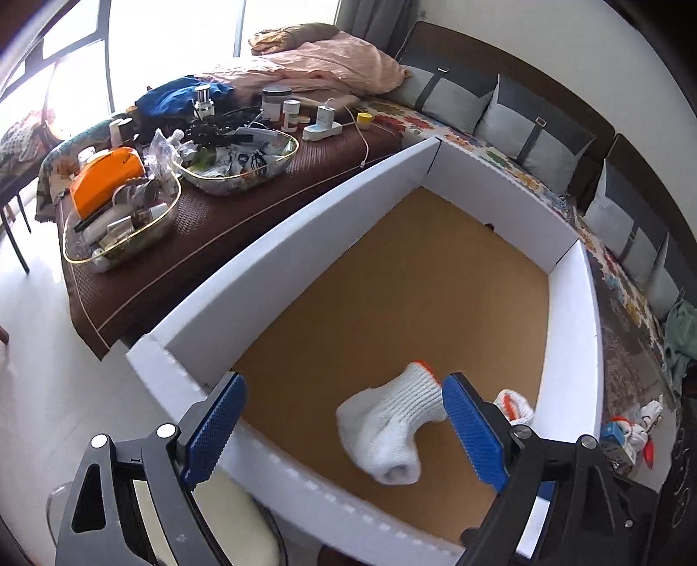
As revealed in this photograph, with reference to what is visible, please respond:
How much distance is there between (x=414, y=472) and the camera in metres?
0.155

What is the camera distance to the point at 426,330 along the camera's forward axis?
10.55 inches

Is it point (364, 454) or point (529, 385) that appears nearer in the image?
point (364, 454)

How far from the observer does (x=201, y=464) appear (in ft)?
0.209

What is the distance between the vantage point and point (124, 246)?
0.283 meters

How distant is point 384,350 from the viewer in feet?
0.812

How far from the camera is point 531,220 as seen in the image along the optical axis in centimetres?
34.4

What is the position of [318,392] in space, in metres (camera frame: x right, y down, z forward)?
(-0.019, 0.075, 0.215)

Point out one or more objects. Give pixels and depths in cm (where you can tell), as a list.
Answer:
- rolled glove (388, 431): 16.7 cm
- orange case (109, 179)
- white box (305, 235): 19.3 cm

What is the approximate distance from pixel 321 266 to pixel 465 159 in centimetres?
30.4

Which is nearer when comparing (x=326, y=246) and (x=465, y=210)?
(x=326, y=246)

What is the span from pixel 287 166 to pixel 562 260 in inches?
21.40

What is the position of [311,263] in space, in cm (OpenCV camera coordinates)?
(-2.6, -3.5, 23.6)

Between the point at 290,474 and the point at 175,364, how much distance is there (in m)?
0.076

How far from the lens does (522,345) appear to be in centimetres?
28.2

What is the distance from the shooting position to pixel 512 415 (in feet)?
0.599

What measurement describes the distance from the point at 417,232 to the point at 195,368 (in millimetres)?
316

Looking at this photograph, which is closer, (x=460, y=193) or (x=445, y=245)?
(x=445, y=245)
